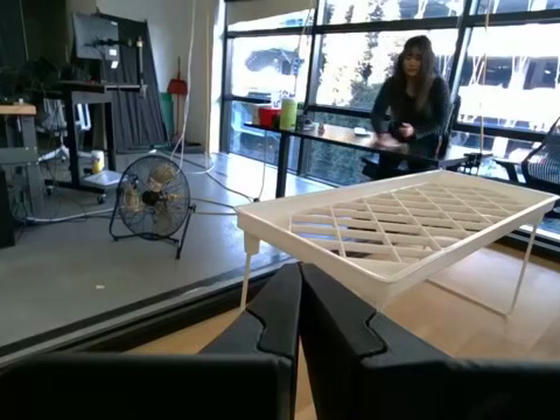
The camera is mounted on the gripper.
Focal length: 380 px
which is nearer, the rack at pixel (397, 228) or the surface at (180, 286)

Going with the rack at pixel (397, 228).

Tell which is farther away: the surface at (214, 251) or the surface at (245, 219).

The surface at (214, 251), it's more distant.

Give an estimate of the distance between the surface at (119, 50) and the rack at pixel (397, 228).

Estimated: 350 cm.

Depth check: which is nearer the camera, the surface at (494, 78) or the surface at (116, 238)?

That's the surface at (116, 238).

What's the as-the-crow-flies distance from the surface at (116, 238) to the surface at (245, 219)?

Just about 250 cm.

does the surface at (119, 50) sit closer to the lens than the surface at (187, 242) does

No

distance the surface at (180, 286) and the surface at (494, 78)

Around 300 cm.

